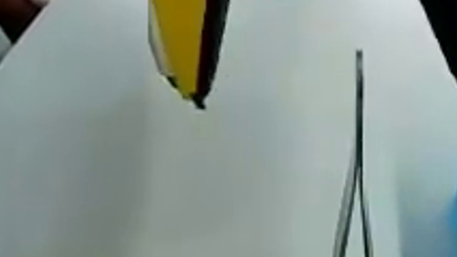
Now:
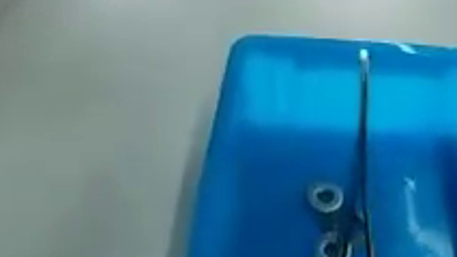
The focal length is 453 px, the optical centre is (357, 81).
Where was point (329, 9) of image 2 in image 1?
out of view
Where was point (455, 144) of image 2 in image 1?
out of view
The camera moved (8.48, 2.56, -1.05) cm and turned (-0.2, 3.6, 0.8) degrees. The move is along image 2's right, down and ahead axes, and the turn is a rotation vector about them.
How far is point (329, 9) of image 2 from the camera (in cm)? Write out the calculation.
Match in image 1: out of view, so can't triangulate
Depth by eye ≈ 30.6 cm
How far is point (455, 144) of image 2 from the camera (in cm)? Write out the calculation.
Match in image 1: out of view, so can't triangulate
Depth by eye ≈ 21.8 cm
